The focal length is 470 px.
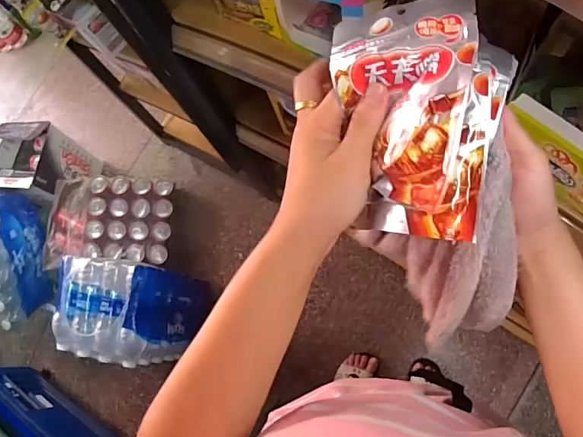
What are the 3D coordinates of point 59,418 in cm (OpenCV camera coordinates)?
(-68.0, 52.2, 112.4)

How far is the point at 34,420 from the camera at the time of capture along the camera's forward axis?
1059 mm

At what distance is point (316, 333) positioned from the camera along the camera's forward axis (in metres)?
1.265

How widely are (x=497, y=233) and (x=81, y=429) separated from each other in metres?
1.253

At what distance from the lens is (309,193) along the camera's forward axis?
0.935 feet

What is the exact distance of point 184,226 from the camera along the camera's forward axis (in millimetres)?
1440

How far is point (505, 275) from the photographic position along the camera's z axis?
28.3cm

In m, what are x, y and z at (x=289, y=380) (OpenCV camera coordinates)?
(-0.012, 0.450, 1.260)

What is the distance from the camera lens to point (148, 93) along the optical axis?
1.211 meters

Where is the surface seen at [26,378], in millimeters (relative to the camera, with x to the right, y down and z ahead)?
(-795, 418, 1159)

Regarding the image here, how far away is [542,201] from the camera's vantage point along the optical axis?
26.7cm

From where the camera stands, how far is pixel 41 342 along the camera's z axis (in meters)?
1.385

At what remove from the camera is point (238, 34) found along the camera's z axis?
56.8 centimetres
